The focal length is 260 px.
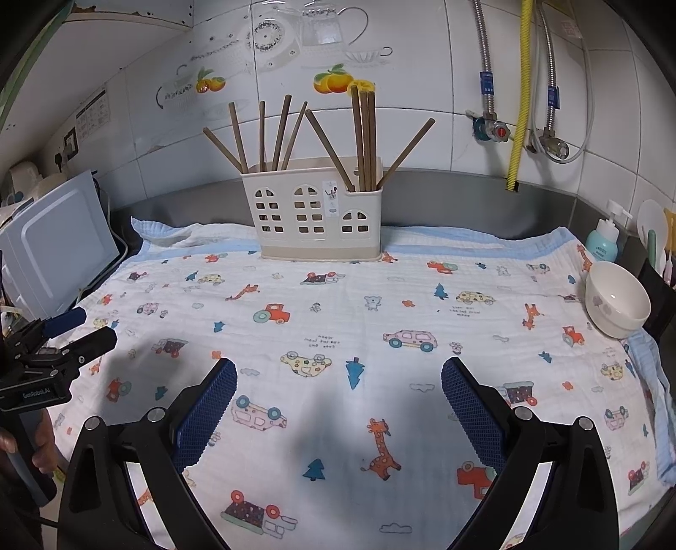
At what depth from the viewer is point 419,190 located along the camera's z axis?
411 millimetres

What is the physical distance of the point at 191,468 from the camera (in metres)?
0.154

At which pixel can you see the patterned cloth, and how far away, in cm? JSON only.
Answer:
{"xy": [338, 322], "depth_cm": 28.6}

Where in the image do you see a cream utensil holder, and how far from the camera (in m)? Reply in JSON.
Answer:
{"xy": [319, 212], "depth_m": 0.340}

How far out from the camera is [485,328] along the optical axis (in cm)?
25.8

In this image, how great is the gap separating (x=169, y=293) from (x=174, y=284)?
22mm

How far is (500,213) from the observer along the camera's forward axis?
0.407 metres

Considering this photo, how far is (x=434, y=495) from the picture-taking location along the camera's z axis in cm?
13.4

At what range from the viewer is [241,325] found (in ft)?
0.951

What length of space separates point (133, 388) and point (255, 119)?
17.79 inches

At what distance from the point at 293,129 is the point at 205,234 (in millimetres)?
259

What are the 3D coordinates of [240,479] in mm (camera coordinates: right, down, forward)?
(-75, 150, 152)

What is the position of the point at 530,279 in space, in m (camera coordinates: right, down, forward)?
(0.294, -0.013, 0.316)

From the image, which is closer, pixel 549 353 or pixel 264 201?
pixel 549 353

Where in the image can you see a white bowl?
(617, 298)

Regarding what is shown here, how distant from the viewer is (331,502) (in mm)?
139

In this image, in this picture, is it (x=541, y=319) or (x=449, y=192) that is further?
(x=449, y=192)

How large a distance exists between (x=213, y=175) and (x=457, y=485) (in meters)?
0.585

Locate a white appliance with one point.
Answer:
[59,241]

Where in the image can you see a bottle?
(604, 241)

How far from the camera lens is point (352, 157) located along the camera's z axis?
1.122 ft

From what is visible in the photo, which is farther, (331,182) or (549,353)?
(331,182)
